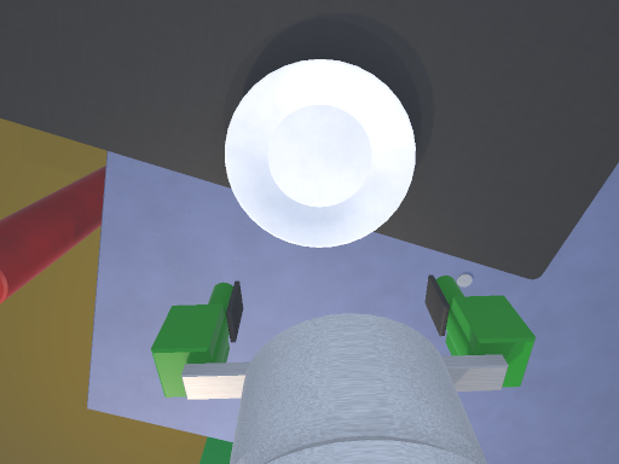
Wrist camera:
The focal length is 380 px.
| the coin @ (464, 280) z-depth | 47.4 cm. |
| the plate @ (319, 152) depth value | 40.9 cm. |
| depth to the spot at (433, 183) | 42.3 cm. |
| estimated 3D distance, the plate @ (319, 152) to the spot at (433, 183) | 13.1 cm. |
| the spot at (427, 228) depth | 44.7 cm. |
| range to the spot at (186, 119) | 40.2 cm. |
